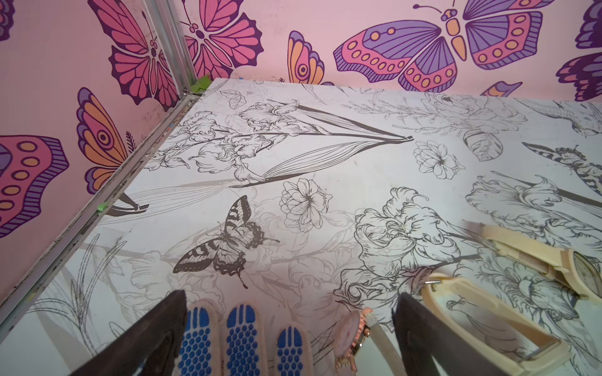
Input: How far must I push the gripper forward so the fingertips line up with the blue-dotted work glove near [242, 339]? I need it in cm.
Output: 2cm.
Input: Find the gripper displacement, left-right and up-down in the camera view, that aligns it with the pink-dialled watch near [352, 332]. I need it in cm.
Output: Right by 4cm and down by 5cm.
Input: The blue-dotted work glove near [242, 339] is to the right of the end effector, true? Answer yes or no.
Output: No.
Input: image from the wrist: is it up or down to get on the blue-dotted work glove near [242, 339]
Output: Down.
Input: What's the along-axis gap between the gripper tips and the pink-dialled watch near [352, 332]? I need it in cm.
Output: 2cm.
